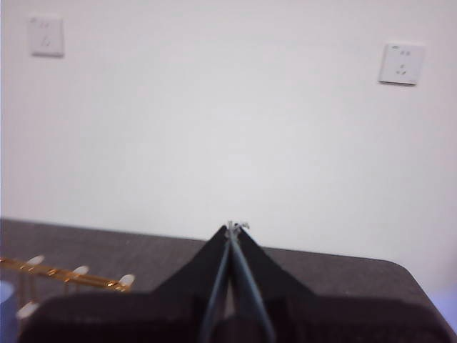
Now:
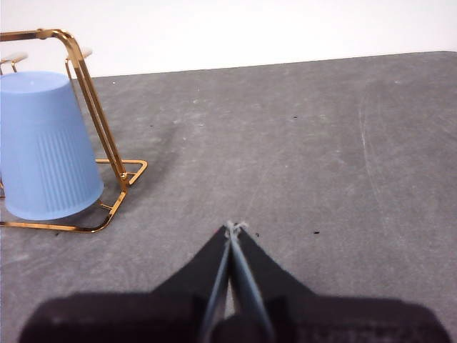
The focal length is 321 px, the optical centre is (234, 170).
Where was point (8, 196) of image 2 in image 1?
out of view
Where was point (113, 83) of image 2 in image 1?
[129, 241]
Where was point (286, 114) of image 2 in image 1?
hidden
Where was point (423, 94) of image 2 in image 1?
hidden
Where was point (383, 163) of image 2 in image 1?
out of view
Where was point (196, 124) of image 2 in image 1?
hidden
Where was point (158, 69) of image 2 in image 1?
[167, 232]
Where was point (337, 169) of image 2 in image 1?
out of view
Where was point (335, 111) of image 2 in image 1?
hidden
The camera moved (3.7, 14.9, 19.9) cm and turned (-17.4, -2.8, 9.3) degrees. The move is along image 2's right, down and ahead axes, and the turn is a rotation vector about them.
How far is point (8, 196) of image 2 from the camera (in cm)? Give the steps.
In image 1: out of view, so can't triangulate
Depth by eye: about 27.2 cm
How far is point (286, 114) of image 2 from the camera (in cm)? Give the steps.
In image 1: hidden, so can't triangulate
Depth by eye: about 49.9 cm
